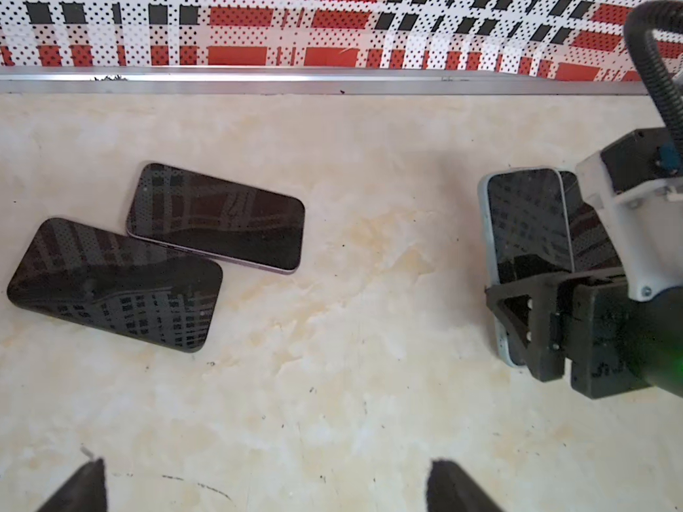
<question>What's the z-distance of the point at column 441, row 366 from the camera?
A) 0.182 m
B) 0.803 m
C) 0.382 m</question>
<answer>C) 0.382 m</answer>
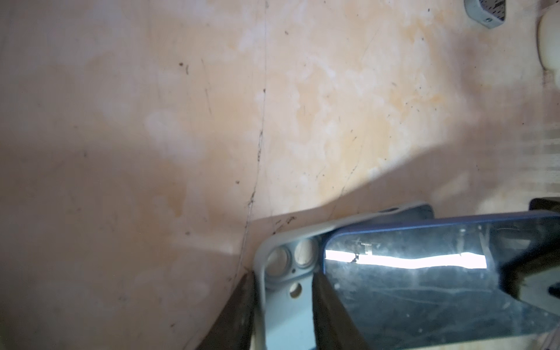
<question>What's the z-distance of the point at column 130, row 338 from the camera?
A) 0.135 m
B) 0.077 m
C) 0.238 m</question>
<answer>B) 0.077 m</answer>
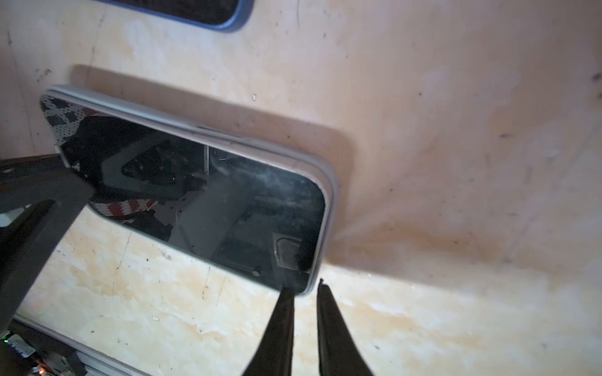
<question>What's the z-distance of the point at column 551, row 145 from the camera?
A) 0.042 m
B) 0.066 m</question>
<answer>B) 0.066 m</answer>
